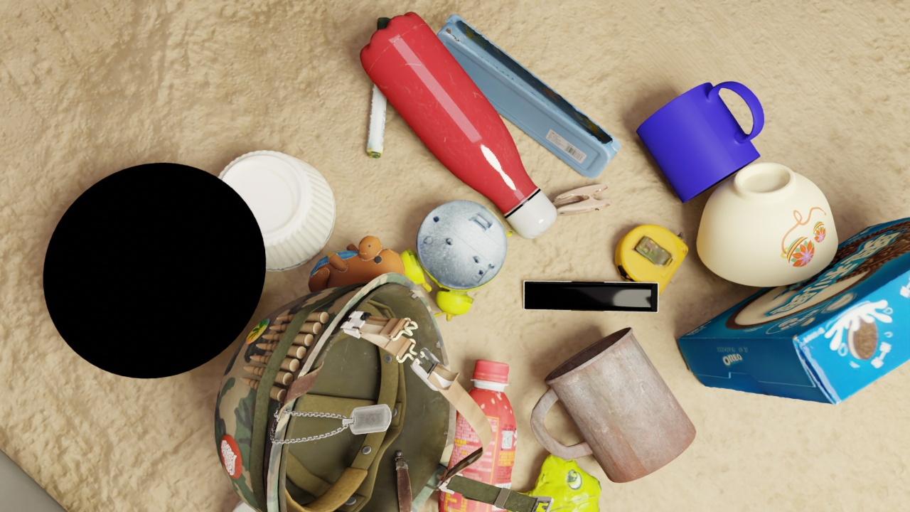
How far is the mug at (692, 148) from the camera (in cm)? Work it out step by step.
Opposite edges: (657, 164), (759, 102)
Real size parallel to the image plane ≈ 11.2 cm
Size in the image = √((759 − 657)² + (164 − 102)²) = 119 px
Focal length ≈ 650 px
Depth = focal length × real size / size in the image = 650 × 11.2 / 119 = 61.2 cm
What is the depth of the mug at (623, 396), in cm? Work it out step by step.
Opposite edges: (569, 358), (644, 476)
Real size parallel to the image plane ≈ 12.3 cm
Size in the image = √((644 − 569)² + (476 − 358)²) = 140 px
Depth = focal length × real size / size in the image = 650 × 12.3 / 140 = 57.1 cm
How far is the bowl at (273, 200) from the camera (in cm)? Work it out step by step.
Opposite edges: (251, 151), (308, 261)
Real size parallel to the image plane ≈ 11.5 cm
Size in the image = √((308 − 251)² + (261 − 151)²) = 124 px
Depth = focal length × real size / size in the image = 650 × 11.5 / 124 = 60.3 cm
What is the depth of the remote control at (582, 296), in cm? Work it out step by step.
Opposite edges: (523, 295), (658, 297)
Real size parallel to the image plane ≈ 12.7 cm
Size in the image = √((658 − 523)² + (297 − 295)²) = 135 px
Depth = focal length × real size / size in the image = 650 × 12.7 / 135 = 61.1 cm
